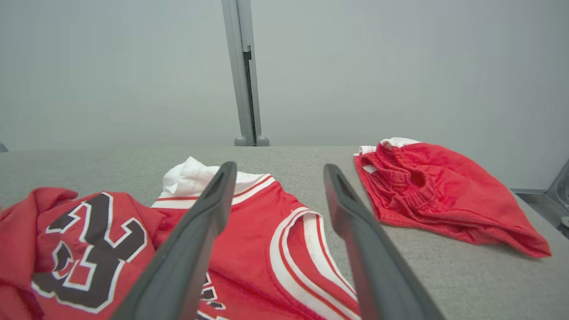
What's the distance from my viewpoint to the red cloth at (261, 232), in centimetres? 21.3cm
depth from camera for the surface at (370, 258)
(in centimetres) 6.6cm
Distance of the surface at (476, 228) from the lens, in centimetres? 20.7cm
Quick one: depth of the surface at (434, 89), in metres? 0.572m
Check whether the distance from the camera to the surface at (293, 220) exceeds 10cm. Yes
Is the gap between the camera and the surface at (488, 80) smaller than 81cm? Yes
